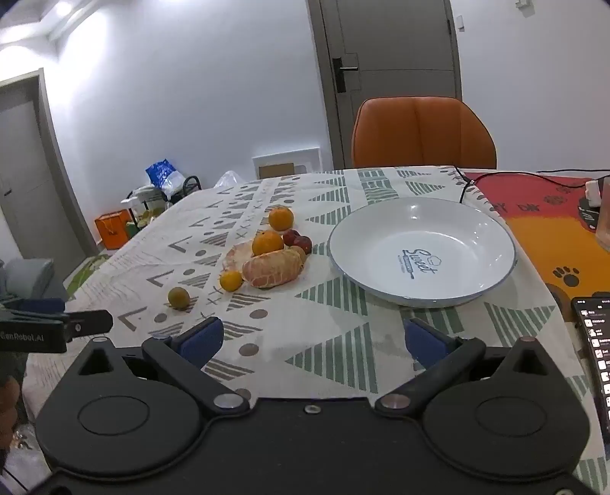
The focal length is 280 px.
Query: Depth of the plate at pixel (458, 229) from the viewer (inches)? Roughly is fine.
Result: 13 inches
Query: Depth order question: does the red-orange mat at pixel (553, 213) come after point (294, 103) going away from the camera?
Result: nope
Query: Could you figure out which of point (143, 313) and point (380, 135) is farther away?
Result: point (380, 135)
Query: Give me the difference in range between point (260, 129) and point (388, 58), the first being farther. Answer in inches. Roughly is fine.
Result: 14 inches
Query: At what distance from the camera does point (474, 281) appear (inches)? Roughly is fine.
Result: 10 inches
